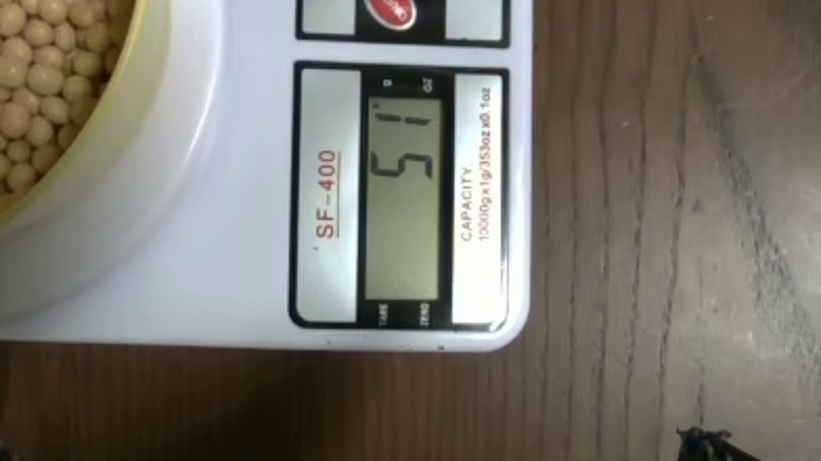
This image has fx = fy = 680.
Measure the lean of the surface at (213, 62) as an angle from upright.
Roughly 23°
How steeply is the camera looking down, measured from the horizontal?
Roughly 85°
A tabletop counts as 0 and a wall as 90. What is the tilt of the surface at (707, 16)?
Roughly 0°
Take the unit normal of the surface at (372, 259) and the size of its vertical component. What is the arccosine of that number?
Roughly 5°
